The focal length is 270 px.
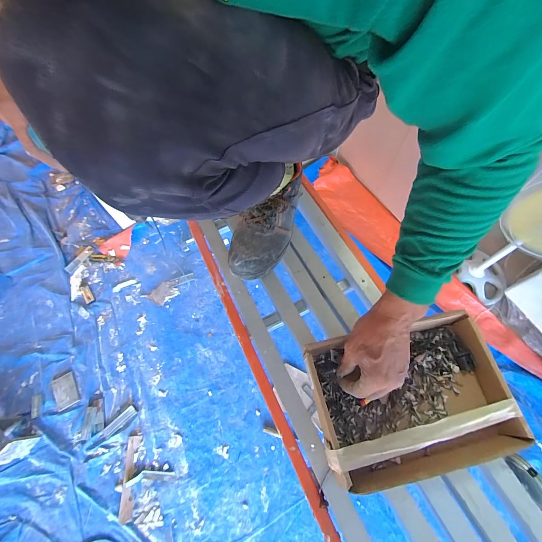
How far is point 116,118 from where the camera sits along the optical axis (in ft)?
0.536

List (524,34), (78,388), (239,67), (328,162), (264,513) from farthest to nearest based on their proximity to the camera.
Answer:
(328,162) > (78,388) > (264,513) > (239,67) > (524,34)

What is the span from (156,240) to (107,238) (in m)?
0.352

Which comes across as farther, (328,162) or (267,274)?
(328,162)

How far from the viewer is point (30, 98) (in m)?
0.163

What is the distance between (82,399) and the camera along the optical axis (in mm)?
1497

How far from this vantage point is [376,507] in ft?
1.275

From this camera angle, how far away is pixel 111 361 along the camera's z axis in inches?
62.54

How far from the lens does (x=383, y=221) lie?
202.6 centimetres

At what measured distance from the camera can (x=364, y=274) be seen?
555mm

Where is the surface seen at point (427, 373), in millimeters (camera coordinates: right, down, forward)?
(261, 172, 454)

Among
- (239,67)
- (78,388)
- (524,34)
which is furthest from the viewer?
(78,388)

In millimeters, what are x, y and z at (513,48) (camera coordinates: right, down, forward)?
(127, -117, 143)

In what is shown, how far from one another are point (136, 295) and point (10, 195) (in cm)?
140.3

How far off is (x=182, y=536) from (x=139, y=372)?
782 mm

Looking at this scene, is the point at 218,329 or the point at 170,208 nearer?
the point at 170,208

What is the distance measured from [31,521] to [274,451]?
116.7 cm

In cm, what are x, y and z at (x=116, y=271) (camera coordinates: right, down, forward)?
(-105.1, 0.4, 184.7)

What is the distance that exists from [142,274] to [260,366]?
154.6 centimetres

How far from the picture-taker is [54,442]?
1.384 meters

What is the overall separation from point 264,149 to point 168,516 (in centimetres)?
165.1

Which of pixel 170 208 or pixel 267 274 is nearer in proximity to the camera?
pixel 170 208

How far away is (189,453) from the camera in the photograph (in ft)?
4.502
